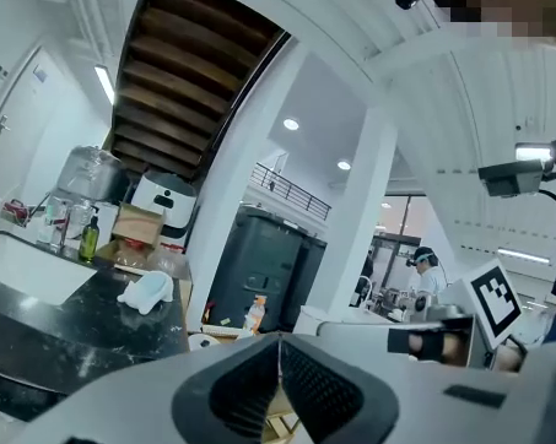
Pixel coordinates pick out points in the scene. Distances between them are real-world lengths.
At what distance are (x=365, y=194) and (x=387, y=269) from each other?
18.576ft

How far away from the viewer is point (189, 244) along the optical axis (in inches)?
66.43

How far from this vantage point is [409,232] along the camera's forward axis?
17.967ft

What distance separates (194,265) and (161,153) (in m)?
1.99

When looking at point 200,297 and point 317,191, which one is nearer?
point 200,297

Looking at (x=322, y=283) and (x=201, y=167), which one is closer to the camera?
(x=322, y=283)

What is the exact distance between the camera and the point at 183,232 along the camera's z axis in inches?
61.86

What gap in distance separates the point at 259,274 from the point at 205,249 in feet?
1.51

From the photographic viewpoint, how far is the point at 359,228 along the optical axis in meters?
1.23

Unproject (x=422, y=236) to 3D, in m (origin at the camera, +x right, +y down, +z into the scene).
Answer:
(4.659, 0.352, 5.031)

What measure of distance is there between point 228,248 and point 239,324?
0.56 metres

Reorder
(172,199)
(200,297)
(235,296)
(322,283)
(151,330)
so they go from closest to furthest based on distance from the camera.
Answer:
(151,330), (200,297), (235,296), (322,283), (172,199)

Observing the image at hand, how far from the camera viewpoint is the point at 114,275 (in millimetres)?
476

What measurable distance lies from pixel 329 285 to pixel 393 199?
6601 mm

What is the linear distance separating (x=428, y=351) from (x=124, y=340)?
0.45 metres

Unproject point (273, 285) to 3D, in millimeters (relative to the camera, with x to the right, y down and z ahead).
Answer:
(-38, 474, 1329)

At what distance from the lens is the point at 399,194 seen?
6.09 metres

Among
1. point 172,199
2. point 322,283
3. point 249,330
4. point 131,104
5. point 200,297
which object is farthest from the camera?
point 131,104

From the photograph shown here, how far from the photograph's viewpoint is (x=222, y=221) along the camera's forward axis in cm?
99.1

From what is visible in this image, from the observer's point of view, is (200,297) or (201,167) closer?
(200,297)

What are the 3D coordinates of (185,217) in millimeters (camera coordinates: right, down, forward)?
(-828, -50, 1577)

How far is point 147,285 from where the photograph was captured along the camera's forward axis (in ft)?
1.39

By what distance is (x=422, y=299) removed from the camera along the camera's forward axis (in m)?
0.16
